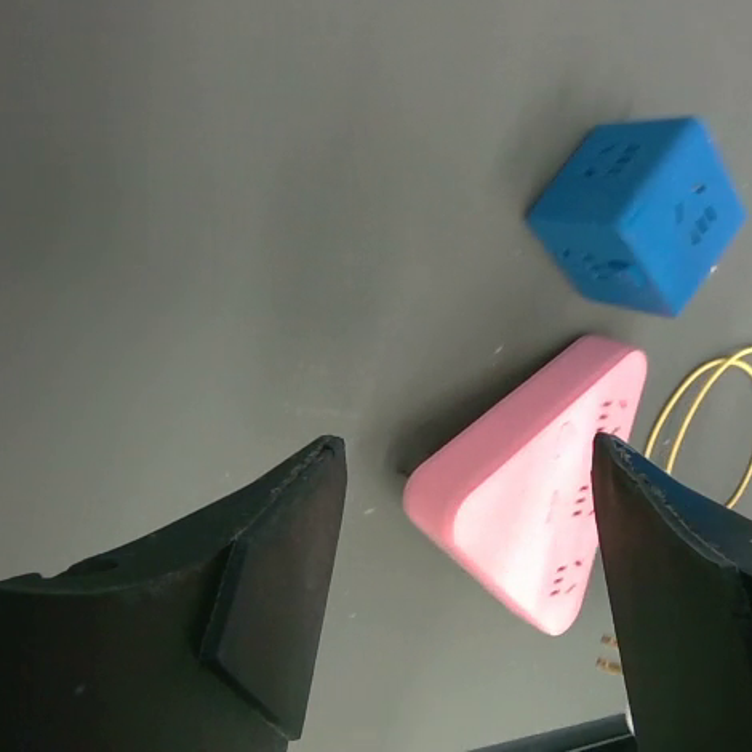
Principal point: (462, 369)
Input: quick one: x, y, z of the blue cube socket from the camera in inches? axes x right, y down, z forward.
Output: (2.7, -2.4, 9.3)
